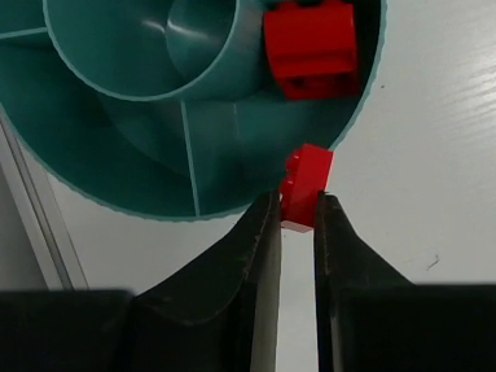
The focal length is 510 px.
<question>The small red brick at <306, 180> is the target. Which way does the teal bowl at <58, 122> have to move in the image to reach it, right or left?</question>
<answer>right</answer>
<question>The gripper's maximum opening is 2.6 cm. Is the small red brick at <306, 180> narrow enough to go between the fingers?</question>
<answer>yes</answer>
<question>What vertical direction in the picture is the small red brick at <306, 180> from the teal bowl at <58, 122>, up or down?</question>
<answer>down</answer>
